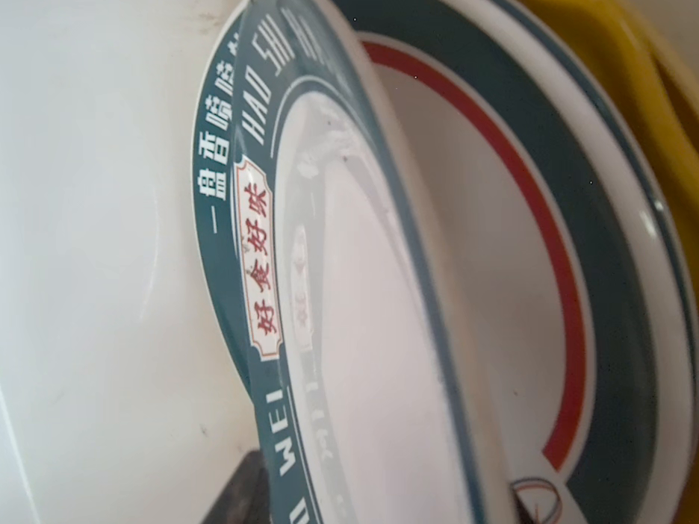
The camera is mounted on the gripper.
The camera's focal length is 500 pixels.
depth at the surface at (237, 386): 0.25 m
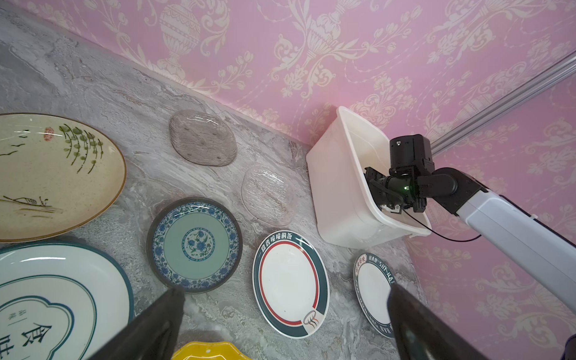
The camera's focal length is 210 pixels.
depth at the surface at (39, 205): 0.27 m
